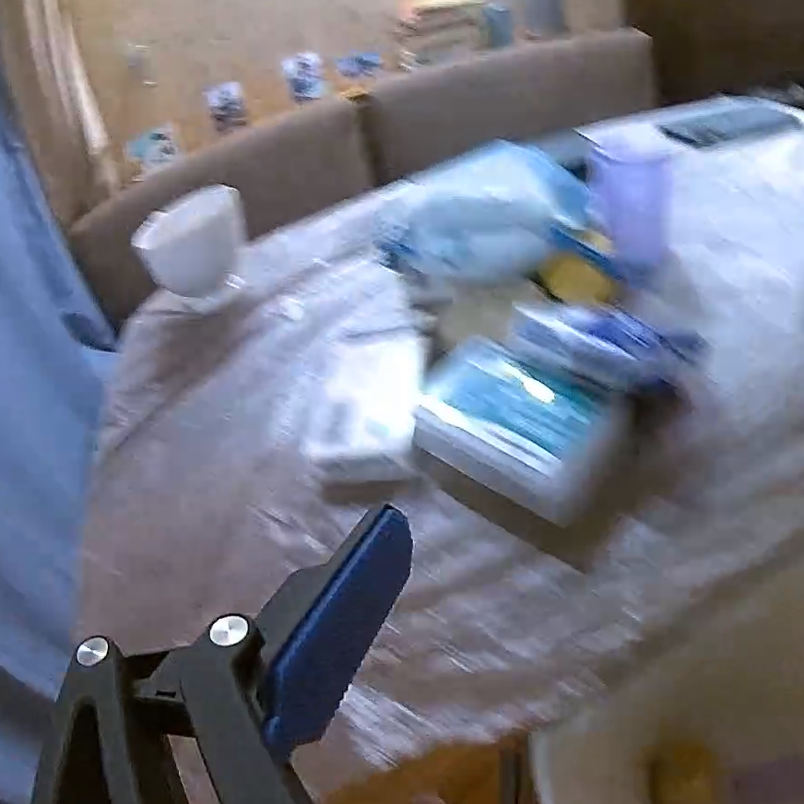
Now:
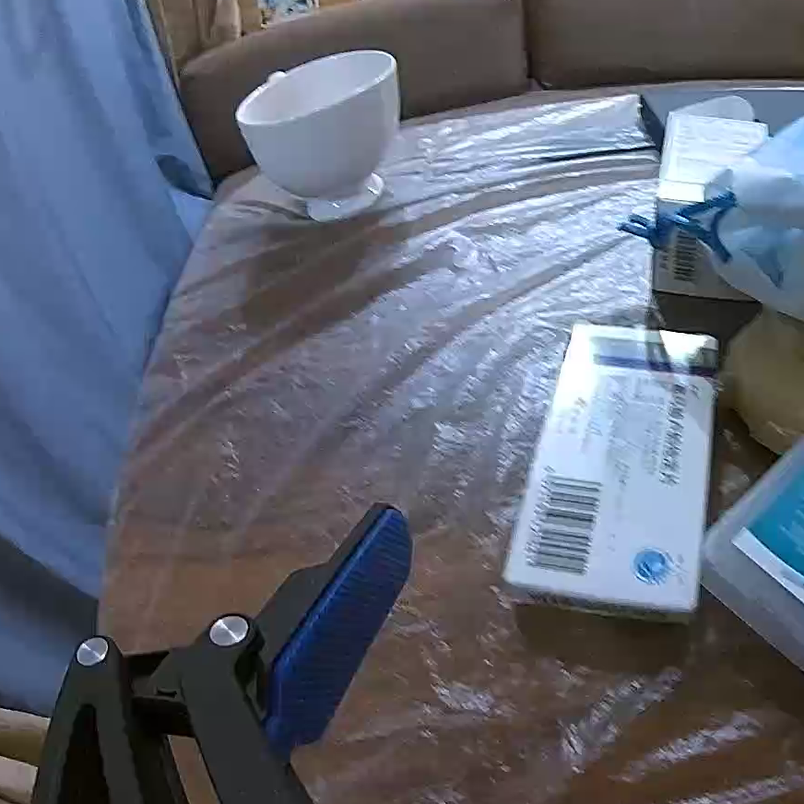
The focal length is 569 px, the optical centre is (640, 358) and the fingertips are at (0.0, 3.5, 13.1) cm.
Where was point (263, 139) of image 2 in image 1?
[155, 257]
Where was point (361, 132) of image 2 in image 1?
[218, 246]
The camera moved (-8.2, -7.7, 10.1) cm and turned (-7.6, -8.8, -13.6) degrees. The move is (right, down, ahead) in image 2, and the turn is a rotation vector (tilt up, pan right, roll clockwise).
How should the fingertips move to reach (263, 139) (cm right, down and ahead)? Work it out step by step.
Same point in image 1: (155, 257)
Lens distortion: too large to triangulate
Depth ≈ 21.5 cm
Right of the camera ≈ -18.2 cm
Down from the camera ≈ -10.6 cm
Offset = (right, down, depth) - fingertips = (-18.2, -10.6, 21.5) - (0.0, 3.5, 13.1) = (-18.2, -14.1, 8.4) cm
Would closing now pinch that exact spot? no
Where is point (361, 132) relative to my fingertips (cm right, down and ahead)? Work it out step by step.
Same point in image 1: (218, 246)
Lens distortion: too large to triangulate
Depth ≈ 23.4 cm
Right of the camera ≈ -13.4 cm
Down from the camera ≈ -10.9 cm
Offset = (right, down, depth) - fingertips = (-13.4, -10.9, 23.4) - (0.0, 3.5, 13.1) = (-13.4, -14.4, 10.3) cm
Would closing now pinch that exact spot? no
